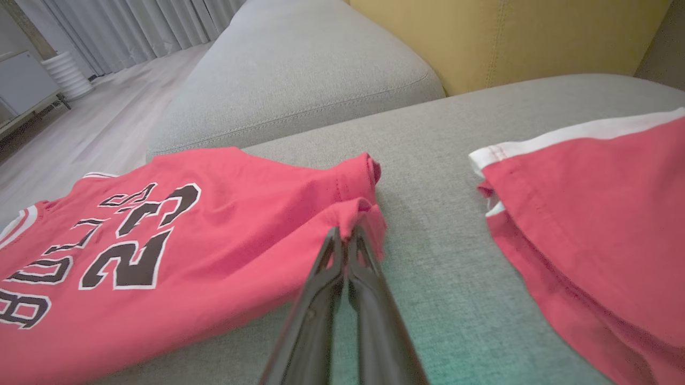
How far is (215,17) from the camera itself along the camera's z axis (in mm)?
2730

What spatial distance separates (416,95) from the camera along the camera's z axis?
440 mm

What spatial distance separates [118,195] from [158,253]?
0.460ft

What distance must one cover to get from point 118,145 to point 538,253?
1.819m

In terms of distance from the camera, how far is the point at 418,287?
138 mm

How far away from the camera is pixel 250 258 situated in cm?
15.2

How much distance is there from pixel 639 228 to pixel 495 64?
1.229 feet

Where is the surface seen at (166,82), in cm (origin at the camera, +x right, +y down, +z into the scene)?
(-137.6, -103.3, 201.1)

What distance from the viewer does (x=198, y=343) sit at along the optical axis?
0.137 metres

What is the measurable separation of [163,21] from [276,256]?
147.59 inches

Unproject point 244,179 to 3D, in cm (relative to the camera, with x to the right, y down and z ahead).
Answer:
(-7.6, -2.8, 20.5)

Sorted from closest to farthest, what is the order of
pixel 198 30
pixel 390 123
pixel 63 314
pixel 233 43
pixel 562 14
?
pixel 63 314, pixel 390 123, pixel 562 14, pixel 233 43, pixel 198 30

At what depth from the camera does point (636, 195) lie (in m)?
0.115

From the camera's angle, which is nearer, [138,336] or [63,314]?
[138,336]

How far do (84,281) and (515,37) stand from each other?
0.534 meters

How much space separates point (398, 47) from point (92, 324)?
59.1 centimetres

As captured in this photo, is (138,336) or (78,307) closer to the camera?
(138,336)

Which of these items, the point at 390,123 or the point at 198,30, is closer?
the point at 390,123

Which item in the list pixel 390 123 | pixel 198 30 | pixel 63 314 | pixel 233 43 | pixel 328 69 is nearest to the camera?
pixel 63 314

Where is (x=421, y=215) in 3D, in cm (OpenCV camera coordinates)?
(5.0, 0.1, 17.0)

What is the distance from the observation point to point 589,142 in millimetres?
141

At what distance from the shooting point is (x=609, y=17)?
0.335 metres

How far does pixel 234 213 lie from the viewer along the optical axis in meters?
0.175
